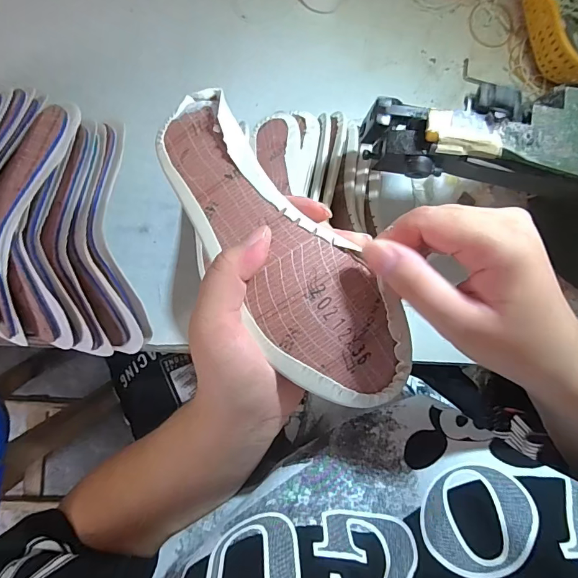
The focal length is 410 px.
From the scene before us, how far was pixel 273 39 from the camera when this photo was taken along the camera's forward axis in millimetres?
446

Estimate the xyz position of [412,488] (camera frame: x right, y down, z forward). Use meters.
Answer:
(0.073, 0.115, 0.242)

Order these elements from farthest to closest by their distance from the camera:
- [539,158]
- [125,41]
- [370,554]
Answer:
[125,41], [539,158], [370,554]

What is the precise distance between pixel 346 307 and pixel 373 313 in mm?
18

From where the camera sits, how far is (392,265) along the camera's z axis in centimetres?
20.0

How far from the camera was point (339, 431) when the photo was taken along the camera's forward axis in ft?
0.957

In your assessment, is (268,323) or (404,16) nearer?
(268,323)

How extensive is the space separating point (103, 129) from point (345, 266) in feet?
1.027

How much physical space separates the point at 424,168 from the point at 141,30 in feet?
1.121

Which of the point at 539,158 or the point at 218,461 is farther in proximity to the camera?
the point at 539,158

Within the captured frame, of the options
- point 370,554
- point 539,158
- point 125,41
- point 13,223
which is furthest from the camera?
point 125,41

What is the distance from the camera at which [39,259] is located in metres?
0.369

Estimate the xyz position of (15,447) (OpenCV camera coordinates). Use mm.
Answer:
(-441, 255, 717)

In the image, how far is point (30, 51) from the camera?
43.0 cm

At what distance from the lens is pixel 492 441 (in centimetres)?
24.4

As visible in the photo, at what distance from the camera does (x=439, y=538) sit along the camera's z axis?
208 mm

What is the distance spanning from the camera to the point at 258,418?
0.224 m

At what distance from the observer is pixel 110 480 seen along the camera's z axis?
29.6 cm

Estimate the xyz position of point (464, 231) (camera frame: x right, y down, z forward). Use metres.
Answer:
(0.083, -0.028, 0.188)

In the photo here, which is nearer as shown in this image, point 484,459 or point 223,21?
point 484,459

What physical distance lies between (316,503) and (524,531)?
106mm

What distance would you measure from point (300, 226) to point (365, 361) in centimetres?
8.4

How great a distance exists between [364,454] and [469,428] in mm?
69
